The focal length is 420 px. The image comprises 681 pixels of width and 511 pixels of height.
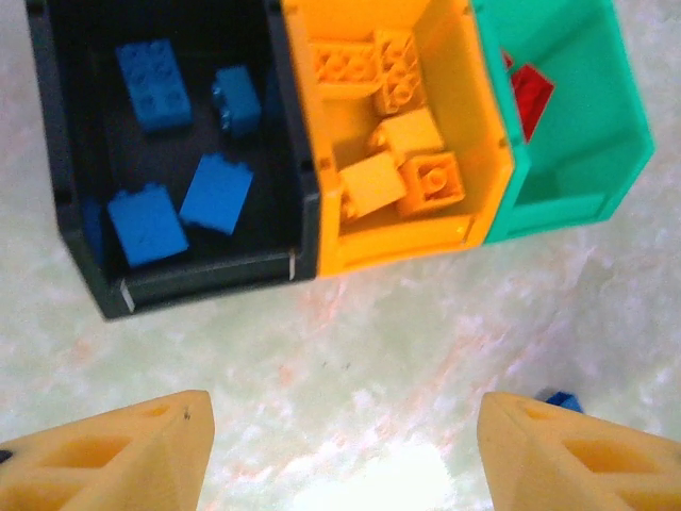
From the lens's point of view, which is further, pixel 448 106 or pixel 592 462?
pixel 448 106

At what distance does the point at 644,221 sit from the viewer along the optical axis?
381mm

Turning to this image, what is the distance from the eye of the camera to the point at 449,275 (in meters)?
0.318

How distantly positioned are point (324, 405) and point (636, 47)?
45.0 centimetres

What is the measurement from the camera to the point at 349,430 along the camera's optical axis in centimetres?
28.1

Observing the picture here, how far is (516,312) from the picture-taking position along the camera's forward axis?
0.330 meters

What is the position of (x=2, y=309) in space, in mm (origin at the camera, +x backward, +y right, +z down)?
(-237, -193, 31)

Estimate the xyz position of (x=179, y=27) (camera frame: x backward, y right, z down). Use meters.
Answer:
(-0.257, -0.100, -0.141)

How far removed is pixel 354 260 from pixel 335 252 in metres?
0.018

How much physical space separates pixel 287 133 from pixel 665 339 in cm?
37.7

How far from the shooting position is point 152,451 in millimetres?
67

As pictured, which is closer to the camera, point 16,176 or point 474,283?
point 16,176

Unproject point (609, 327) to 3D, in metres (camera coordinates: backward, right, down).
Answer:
(-0.353, 0.229, 0.061)

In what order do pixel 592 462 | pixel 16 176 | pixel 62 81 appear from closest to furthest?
pixel 592 462, pixel 62 81, pixel 16 176

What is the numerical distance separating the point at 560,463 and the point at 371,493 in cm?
25.5

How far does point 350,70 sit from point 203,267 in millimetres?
173

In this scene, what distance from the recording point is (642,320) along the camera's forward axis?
0.364 metres

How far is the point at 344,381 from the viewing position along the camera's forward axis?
11.22 inches

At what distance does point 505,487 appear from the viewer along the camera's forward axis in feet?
0.254

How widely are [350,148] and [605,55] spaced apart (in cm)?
19.6

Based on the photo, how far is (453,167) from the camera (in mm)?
280

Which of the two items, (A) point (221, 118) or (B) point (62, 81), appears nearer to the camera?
(B) point (62, 81)

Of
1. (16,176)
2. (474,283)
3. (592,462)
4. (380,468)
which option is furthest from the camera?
(474,283)
